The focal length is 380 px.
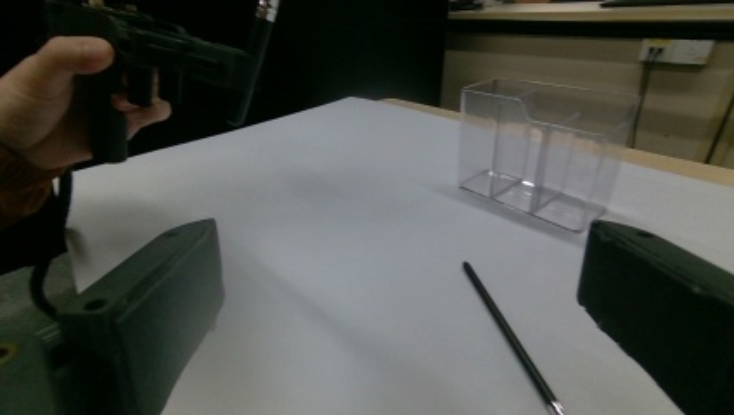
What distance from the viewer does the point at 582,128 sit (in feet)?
1.037

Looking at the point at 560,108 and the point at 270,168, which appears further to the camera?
the point at 270,168

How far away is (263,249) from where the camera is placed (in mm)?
314

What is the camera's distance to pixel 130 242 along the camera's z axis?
338 millimetres

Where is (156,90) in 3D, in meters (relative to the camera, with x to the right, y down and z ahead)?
(-0.160, -0.089, 0.286)

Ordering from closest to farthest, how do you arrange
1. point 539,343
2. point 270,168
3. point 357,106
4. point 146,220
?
point 539,343, point 146,220, point 270,168, point 357,106

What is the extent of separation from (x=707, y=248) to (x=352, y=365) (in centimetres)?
27.6

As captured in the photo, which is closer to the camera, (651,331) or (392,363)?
(651,331)

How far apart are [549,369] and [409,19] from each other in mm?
1357

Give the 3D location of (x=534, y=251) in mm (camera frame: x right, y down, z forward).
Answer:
(130, 35, 289)

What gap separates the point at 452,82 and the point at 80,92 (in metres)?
1.688

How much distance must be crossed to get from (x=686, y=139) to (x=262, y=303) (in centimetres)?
151.5

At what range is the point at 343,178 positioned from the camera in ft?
1.382

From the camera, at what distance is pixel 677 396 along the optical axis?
6.8 centimetres

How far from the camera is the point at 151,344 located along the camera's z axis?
62mm

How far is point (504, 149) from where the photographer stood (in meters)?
0.326

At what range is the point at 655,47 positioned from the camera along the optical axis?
1.177 meters
